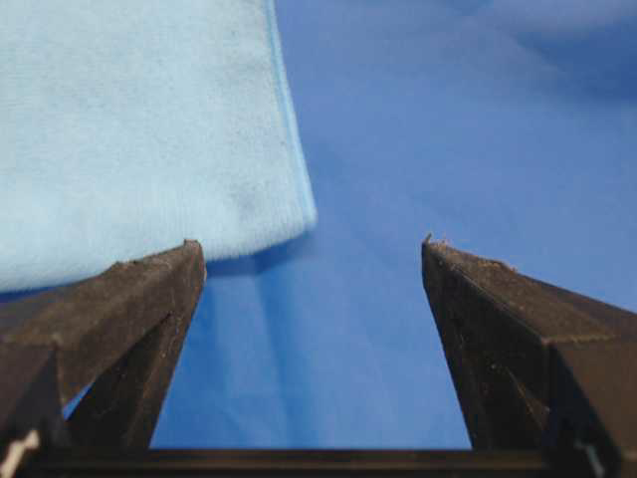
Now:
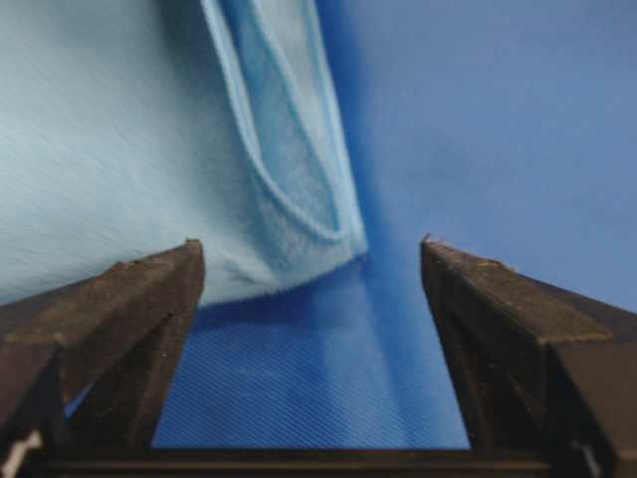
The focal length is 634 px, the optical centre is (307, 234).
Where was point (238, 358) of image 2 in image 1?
hidden
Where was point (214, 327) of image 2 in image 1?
hidden
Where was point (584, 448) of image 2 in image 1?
on the gripper
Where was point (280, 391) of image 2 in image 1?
hidden
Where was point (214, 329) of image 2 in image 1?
hidden
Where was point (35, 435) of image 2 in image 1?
on the gripper
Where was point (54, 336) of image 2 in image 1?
on the gripper
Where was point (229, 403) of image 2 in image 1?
hidden
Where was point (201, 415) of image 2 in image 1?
hidden
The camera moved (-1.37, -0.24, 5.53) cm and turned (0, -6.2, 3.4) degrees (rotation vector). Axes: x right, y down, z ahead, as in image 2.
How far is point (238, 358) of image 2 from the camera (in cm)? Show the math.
Match in image 1: hidden, so can't triangulate
Depth ≈ 21.3 cm
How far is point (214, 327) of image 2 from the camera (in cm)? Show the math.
Match in image 1: hidden, so can't triangulate
Depth ≈ 21.6 cm
